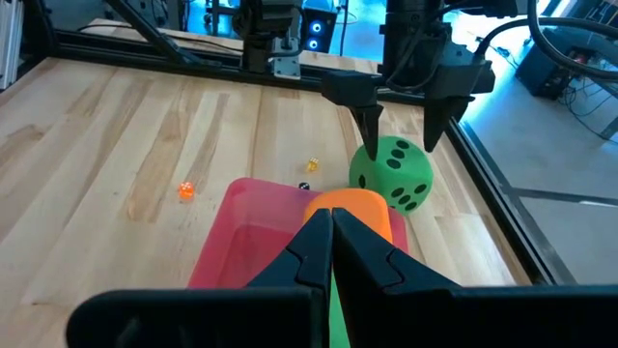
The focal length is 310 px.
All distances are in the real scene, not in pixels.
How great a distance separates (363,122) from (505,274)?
0.849 ft

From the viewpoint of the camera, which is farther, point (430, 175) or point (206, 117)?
point (206, 117)

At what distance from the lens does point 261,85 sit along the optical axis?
59.7cm

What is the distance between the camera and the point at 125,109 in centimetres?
47.8

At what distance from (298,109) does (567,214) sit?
6.592 ft

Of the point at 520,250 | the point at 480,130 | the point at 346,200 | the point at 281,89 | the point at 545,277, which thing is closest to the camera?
the point at 346,200

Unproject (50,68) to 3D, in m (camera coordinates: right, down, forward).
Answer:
(-0.431, -0.175, 0.521)

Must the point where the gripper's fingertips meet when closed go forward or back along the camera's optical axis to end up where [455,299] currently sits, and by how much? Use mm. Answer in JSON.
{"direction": "back", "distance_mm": 74}

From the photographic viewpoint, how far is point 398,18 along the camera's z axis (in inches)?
11.89

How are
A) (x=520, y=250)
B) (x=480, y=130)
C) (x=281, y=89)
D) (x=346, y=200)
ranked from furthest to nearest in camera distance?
(x=480, y=130) > (x=281, y=89) > (x=520, y=250) > (x=346, y=200)

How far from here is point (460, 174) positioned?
0.509 m

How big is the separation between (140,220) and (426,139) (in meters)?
0.348

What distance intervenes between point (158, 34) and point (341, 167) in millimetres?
384

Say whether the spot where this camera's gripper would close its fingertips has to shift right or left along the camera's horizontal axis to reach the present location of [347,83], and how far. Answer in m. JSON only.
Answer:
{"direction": "right", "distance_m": 0.028}

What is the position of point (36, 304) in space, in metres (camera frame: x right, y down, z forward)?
(-0.235, 0.115, 0.270)

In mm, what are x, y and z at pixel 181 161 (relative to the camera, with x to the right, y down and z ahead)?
(-169, -14, 421)

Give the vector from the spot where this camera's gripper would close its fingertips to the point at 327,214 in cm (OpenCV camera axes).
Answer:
(-0.4, -0.5, -0.8)

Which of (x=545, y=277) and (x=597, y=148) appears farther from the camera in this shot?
(x=597, y=148)

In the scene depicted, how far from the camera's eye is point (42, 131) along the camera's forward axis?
16.32 inches

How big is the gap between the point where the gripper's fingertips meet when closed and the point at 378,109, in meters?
0.238

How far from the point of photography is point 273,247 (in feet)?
1.154

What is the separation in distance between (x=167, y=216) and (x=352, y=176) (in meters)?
0.231

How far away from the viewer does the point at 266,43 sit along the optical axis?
0.547 m

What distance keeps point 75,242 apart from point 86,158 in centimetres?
12.9

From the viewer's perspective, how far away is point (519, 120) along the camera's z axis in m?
2.556

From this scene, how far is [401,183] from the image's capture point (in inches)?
14.32

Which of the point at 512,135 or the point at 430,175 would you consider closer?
the point at 430,175
